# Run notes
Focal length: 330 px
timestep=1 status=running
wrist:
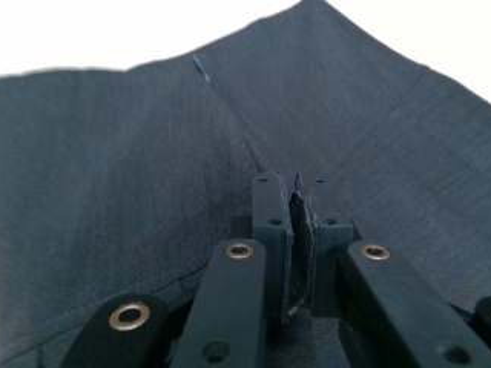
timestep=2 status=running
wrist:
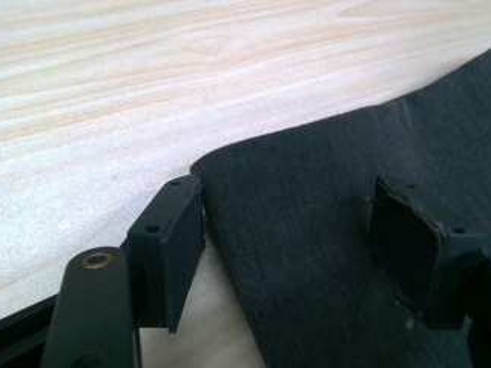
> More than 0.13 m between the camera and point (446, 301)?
no
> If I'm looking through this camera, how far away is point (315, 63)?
approximately 0.152 m
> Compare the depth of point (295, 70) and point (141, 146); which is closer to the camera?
point (141, 146)
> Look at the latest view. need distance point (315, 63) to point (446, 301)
approximately 0.116 m
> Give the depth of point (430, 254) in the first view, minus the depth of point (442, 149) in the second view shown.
0.023 m
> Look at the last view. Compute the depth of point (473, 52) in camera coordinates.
approximately 0.177 m
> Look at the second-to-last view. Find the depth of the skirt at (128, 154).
approximately 0.179 m
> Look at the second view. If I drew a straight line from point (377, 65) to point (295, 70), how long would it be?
approximately 0.043 m
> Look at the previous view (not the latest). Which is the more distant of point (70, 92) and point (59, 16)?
point (59, 16)
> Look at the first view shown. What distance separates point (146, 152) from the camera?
approximately 0.181 m
